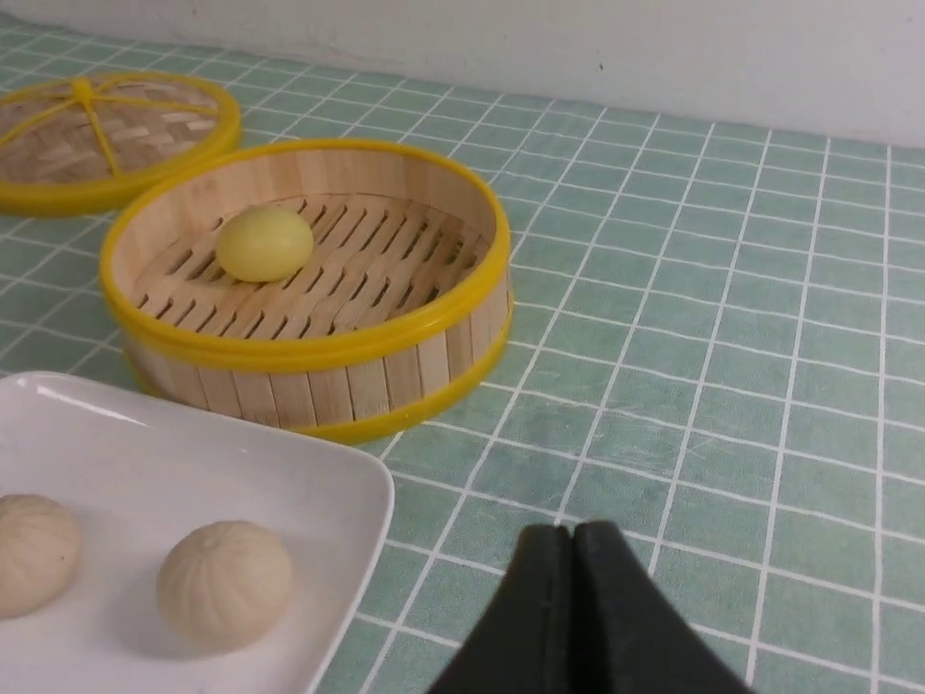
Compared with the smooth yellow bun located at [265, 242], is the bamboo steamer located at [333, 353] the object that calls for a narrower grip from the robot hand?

No.

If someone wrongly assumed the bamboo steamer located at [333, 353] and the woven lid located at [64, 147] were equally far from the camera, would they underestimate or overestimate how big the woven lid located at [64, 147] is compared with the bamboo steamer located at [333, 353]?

Underestimate.

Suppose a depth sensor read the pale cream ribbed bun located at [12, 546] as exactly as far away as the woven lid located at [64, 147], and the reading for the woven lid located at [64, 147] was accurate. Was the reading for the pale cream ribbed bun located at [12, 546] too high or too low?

Too high.

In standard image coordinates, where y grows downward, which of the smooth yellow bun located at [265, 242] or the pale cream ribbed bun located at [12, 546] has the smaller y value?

The smooth yellow bun.

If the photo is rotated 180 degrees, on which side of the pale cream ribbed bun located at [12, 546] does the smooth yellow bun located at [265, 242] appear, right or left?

Left.

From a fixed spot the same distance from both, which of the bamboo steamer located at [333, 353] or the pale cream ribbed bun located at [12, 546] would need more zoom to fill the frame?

The pale cream ribbed bun.

